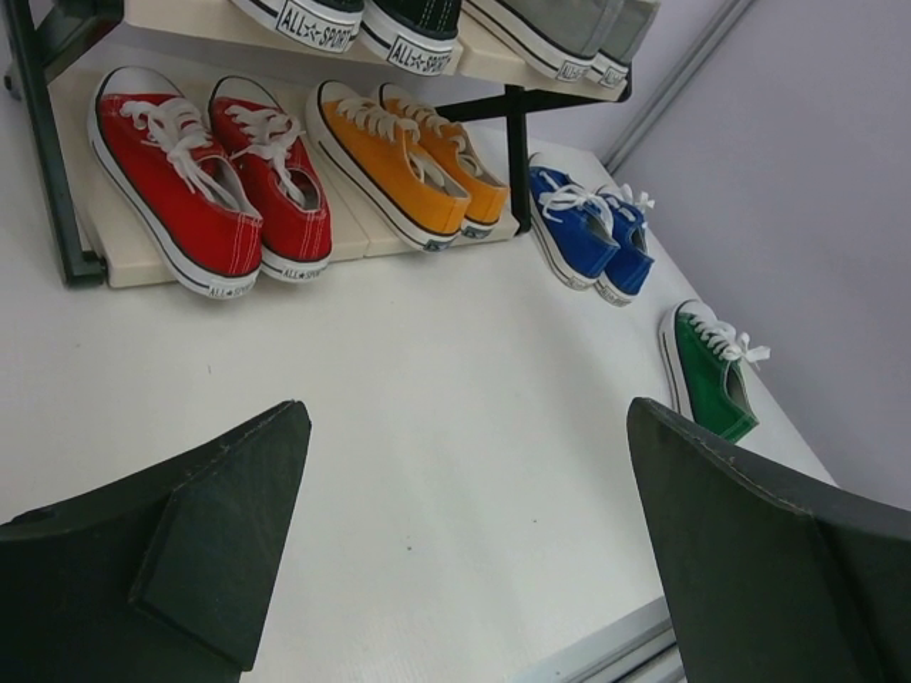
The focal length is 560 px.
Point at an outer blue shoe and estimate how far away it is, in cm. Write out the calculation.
Location: (571, 219)
Edges: (536, 232), (605, 202)
Size in the image = √((605 − 536)² + (232 − 202)²) = 75 px
Physical size ≈ 10.1 cm
Depth = focal length × physical size ÷ size in the image = 560 × 10.1 ÷ 75 = 75.4 cm
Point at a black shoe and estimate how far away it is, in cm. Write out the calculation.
Location: (413, 34)
Edges: (362, 37), (456, 37)
Size in the image = 456 − 362 = 94 px
Physical size ≈ 5.5 cm
Depth = focal length × physical size ÷ size in the image = 560 × 5.5 ÷ 94 = 32.8 cm
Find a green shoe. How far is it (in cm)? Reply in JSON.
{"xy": [703, 349], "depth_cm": 68.6}
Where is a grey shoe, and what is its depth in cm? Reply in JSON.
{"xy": [558, 36], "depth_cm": 44.1}
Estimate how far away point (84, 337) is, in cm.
38.5
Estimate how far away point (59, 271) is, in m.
0.405
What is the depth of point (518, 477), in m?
0.496
